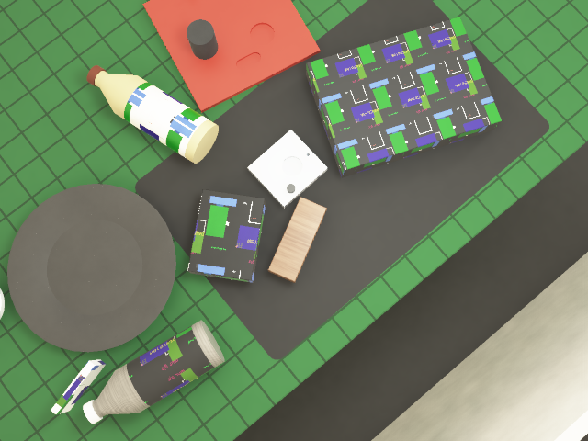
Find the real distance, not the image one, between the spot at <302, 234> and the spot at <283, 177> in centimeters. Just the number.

9.6

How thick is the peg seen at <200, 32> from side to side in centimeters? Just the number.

4.2

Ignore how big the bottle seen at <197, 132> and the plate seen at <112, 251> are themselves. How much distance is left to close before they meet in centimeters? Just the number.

8.6

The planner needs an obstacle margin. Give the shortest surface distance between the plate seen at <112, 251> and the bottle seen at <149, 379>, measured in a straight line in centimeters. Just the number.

3.0

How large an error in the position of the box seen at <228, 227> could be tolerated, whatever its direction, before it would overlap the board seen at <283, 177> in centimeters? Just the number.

1.5

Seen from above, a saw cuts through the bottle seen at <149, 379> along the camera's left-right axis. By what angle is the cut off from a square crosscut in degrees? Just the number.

61

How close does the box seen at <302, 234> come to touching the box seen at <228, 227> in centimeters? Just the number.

2.1

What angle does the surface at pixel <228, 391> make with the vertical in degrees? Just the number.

90

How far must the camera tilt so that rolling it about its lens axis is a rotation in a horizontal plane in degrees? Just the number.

11

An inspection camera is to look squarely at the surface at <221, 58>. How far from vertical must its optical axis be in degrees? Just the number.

0

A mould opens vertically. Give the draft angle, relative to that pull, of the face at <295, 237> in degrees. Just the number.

90

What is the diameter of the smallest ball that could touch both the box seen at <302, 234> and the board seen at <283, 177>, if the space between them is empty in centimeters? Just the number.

0.8

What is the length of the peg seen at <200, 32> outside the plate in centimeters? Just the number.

5.1

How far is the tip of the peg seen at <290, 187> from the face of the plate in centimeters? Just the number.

1.0

